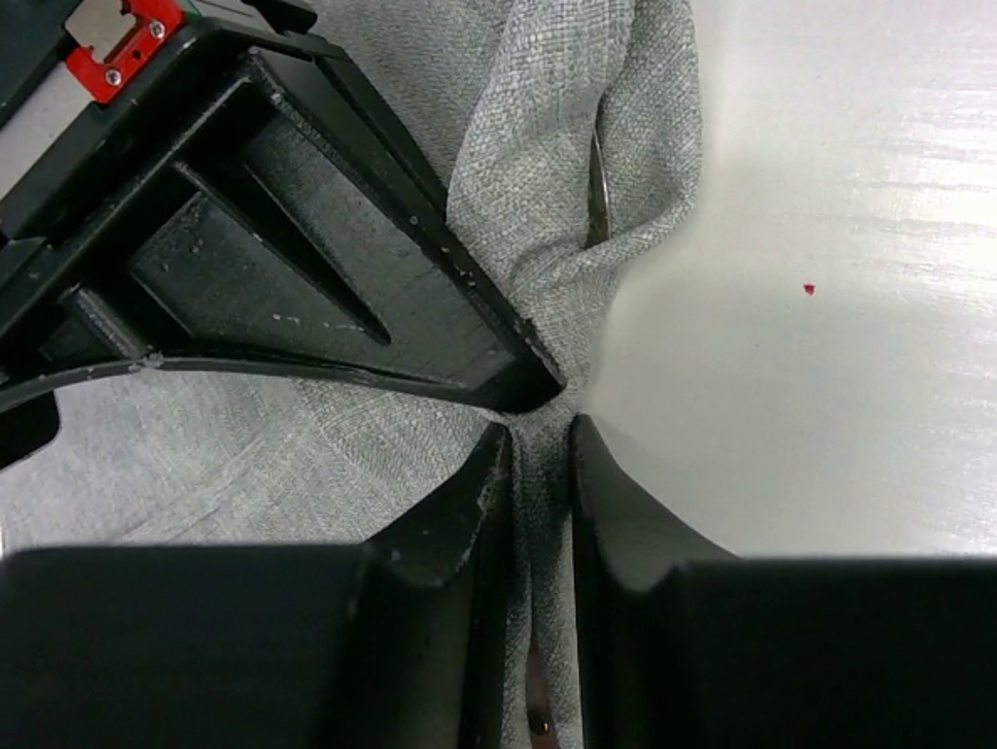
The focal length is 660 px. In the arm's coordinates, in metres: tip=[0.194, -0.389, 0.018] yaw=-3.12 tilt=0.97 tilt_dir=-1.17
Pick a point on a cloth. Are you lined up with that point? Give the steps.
Cloth: at (170, 476)
Where the gripper would land if it went straight down: (539, 431)
Offset right in the picture ~ -0.155 m
Offset up in the picture ~ -0.026 m
Picture right, in the arm's axes = (cos(yaw), sin(yaw)) = (cos(-3.12), sin(-3.12)) = (-1.000, -0.022)
Picture up, in the arm's axes = (-sin(yaw), cos(yaw)) = (0.022, -1.000)
Move = offset right * picture right + offset up * picture up = -0.155 * (-1.000, -0.022) + (-0.026) * (0.022, -1.000) = (0.154, 0.029) m
New position = tip + move = (0.194, -0.389) + (0.154, 0.029) = (0.348, -0.360) m
Distance to move = sqrt(0.154**2 + 0.029**2) = 0.157 m
Lined up (within 0.02 m)? 0.157 >= 0.02, so no
